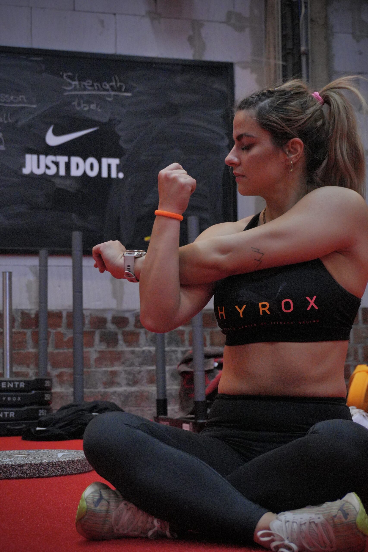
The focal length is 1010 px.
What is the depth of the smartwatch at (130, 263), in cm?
208.0
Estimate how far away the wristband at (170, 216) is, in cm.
197.0
